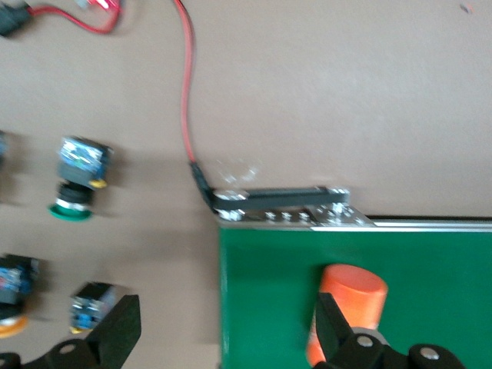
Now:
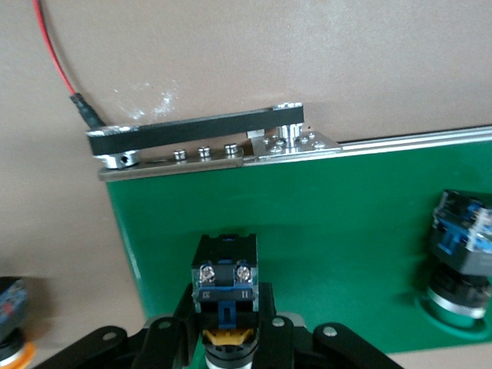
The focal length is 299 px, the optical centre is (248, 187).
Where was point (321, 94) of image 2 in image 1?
[358, 181]
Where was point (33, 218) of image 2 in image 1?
[137, 241]
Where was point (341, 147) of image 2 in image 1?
[374, 224]
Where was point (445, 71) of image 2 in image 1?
[444, 175]
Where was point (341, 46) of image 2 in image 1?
[375, 152]
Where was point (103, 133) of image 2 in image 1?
[227, 198]
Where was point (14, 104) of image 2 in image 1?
[149, 162]
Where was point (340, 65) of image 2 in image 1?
[373, 164]
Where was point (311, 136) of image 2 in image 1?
[350, 211]
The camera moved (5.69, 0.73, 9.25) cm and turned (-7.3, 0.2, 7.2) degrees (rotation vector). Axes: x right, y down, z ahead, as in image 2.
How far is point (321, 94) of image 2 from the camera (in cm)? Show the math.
Match in image 1: (358, 181)
Lens distortion: small
With the camera's turn undone = (358, 181) rotated by (7.3, -0.2, -7.2) degrees = (354, 129)
Parallax in y = 129 - 94 = 35 px
Pixels from centre = 129 - 187 = -58 px
Depth = (focal length · move down - pixels from centre · move ahead) / parallax = (299 · 0.73 - (-58) · 9.25) / 35 = (218.27 - (-536.5)) / 35 = 754.77 / 35 = 21.6 cm
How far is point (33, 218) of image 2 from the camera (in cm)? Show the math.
Match in image 1: (137, 241)
Lens distortion: small
With the camera's turn undone = (137, 241) rotated by (7.3, -0.2, -7.2) degrees = (143, 216)
Parallax in x = 143 - 33 = 110 px
Pixels from centre = 143 - 248 = -105 px
Depth = (focal length · move right - pixels from centre · move ahead) / parallax = (299 · 5.69 - (-105) · 9.25) / 110 = (1701.31 - (-971.25)) / 110 = 2672.56 / 110 = 24.3 cm
